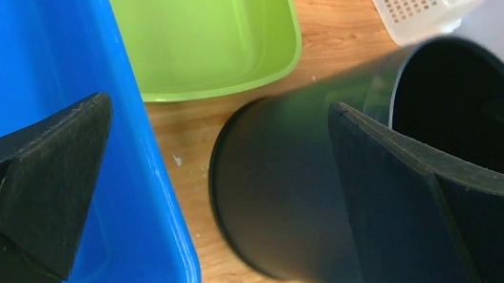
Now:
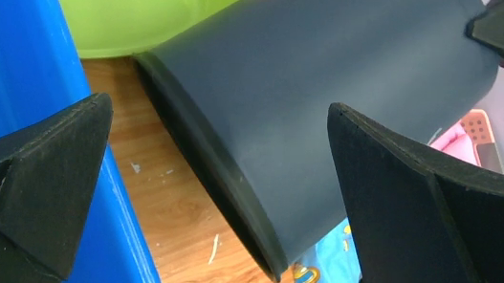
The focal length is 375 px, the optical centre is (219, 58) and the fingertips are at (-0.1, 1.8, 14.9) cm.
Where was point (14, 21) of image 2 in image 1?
[71, 23]
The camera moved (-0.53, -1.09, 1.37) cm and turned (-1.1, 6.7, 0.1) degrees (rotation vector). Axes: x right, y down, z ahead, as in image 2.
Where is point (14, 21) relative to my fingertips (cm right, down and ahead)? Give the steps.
Same point in image 1: (71, 23)
Lens distortion: small
Without the rotation = (71, 23) rotated by (1.1, -6.7, -0.1) degrees = (17, 14)
Disparity in y = 14 - 21 = -7 px, too small to triangulate
Depth ≈ 28.3 cm
Right of the camera ≈ -15.6 cm
Down from the camera ≈ -2.9 cm
From the fingertips = (right, down, depth) - fingertips = (-15.6, -2.9, 28.3) - (-0.1, 1.8, 14.9) = (-15.5, -4.7, 13.4) cm
Is that point where the fingertips would close? no
